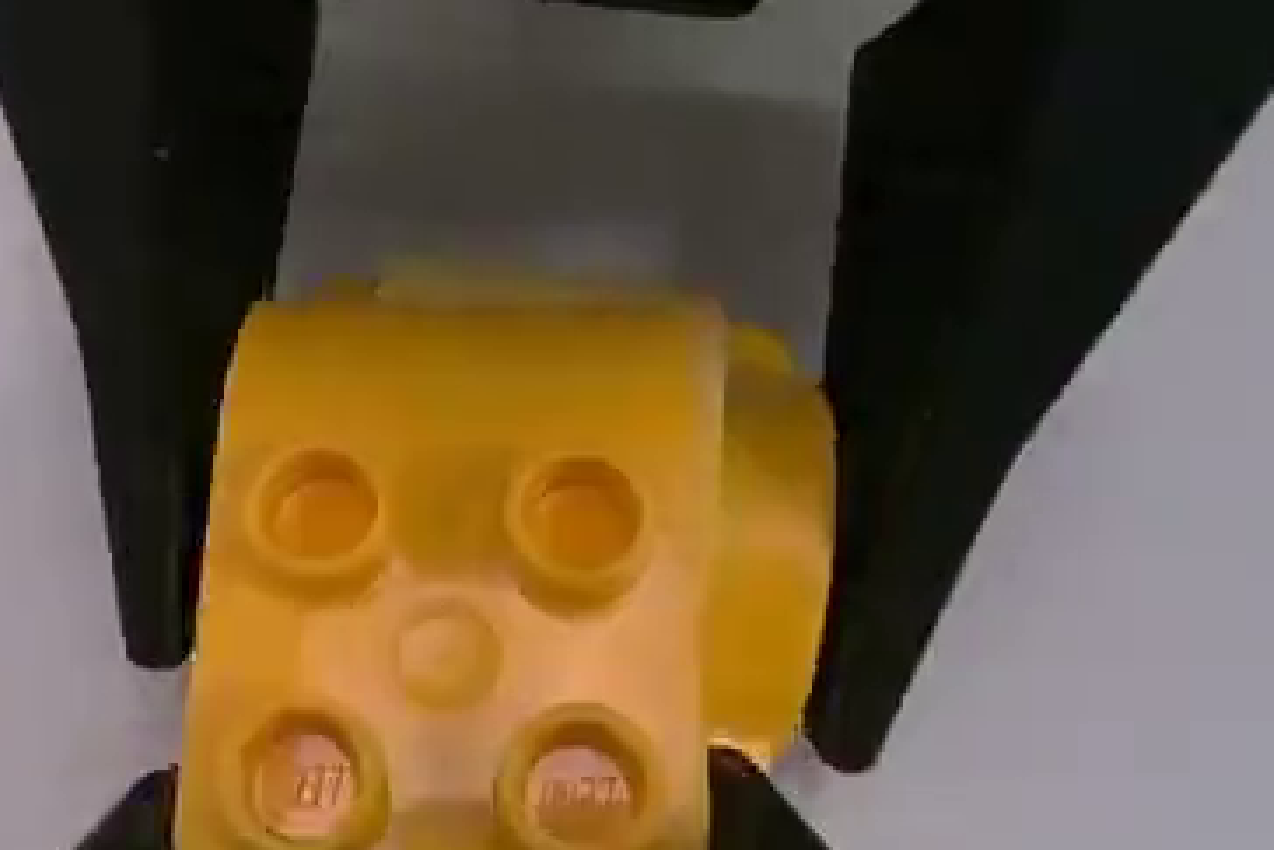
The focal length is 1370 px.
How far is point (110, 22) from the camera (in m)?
0.097
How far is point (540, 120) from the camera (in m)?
0.166
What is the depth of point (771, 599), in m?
0.104
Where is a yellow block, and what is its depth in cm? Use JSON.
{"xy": [502, 571], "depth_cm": 8.6}
